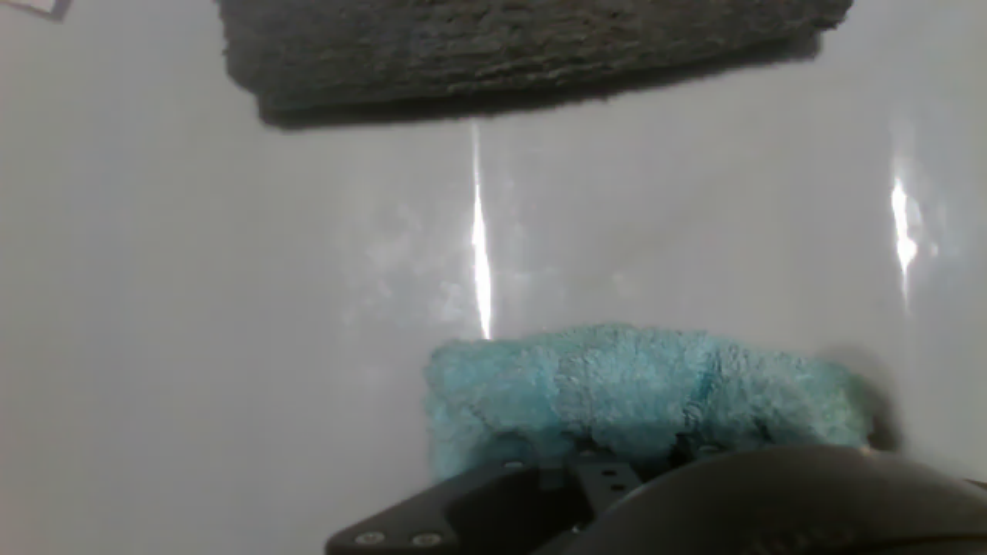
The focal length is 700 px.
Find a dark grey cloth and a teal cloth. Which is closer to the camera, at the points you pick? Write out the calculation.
Dark grey cloth: pixel (320, 53), depth ≈ 20.2 cm
Teal cloth: pixel (619, 386), depth ≈ 15.8 cm
Compare the depths: 15.8 < 20.2
Closer: teal cloth
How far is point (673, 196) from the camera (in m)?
0.23
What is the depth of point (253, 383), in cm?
22.3
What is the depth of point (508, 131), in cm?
23.6
